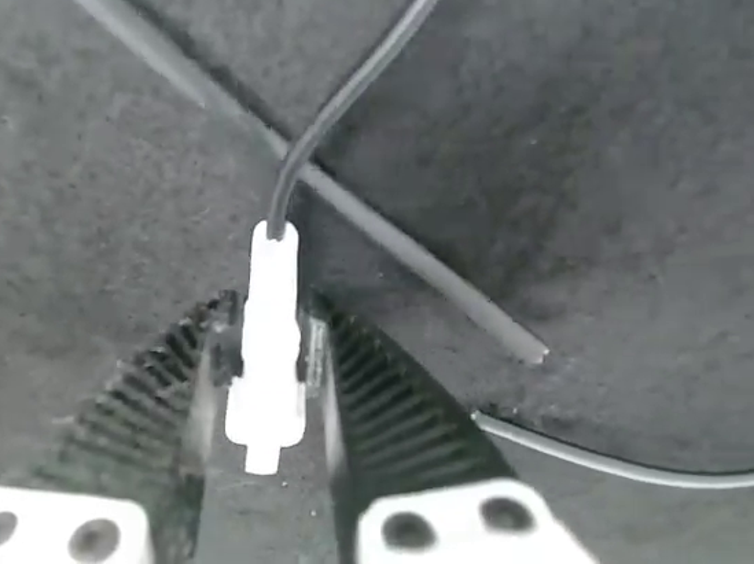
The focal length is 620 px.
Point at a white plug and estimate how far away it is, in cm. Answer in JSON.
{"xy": [267, 365], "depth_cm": 11.9}
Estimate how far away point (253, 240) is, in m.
0.13
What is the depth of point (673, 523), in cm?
18.4
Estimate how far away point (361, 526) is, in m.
0.08
